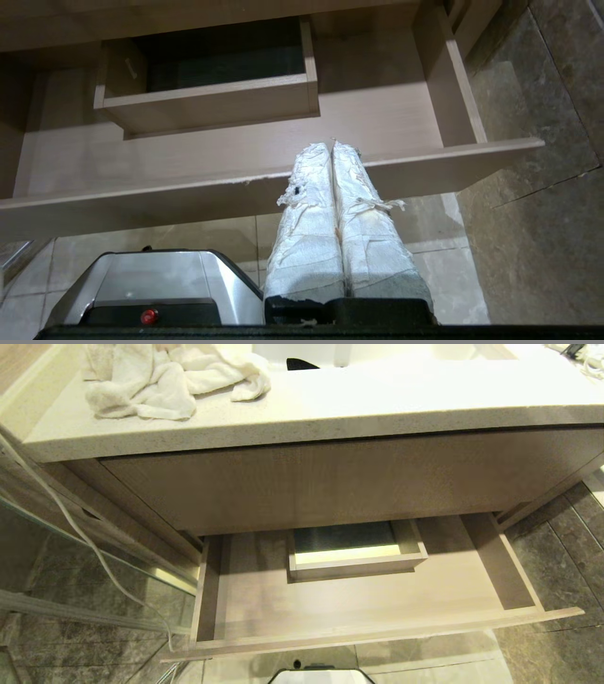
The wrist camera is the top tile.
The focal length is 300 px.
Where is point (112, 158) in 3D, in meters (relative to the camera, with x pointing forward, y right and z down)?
(0.652, -0.413, -0.026)

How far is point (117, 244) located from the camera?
84.5 cm

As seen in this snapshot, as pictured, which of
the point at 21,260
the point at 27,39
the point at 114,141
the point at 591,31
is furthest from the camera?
the point at 21,260

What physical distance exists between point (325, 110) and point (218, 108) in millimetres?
225

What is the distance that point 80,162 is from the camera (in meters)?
0.652

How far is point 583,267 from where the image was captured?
1.511 feet

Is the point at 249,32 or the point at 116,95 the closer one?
the point at 116,95

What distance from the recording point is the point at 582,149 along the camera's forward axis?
436 millimetres

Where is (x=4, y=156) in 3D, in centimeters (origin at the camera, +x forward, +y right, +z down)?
(62.4, -62.3, -2.8)

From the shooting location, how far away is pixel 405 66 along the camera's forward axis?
2.243 feet

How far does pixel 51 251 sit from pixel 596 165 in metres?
1.232

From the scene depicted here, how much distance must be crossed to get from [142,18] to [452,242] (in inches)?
33.73

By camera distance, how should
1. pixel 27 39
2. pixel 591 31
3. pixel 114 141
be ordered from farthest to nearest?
pixel 114 141 → pixel 27 39 → pixel 591 31

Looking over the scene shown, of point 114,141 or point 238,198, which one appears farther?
point 114,141

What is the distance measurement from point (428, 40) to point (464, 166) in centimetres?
32.7

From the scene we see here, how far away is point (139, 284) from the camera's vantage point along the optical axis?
0.577 metres

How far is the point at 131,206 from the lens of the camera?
46.6 centimetres

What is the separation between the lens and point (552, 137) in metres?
0.487

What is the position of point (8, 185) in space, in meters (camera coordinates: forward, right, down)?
(0.627, -0.616, 0.033)

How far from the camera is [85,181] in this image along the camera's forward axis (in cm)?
64.0

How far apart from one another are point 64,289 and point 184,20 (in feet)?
2.600

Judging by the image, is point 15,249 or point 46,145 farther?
point 15,249

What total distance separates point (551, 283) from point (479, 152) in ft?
1.098
